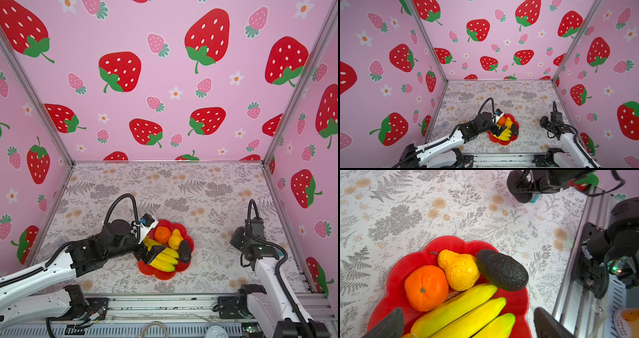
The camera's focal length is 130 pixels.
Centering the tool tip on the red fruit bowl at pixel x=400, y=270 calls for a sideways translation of 12 centimetres to the left.
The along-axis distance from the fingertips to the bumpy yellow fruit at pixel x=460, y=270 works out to 12 centimetres.
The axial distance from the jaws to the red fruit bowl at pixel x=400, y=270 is 13 centimetres.
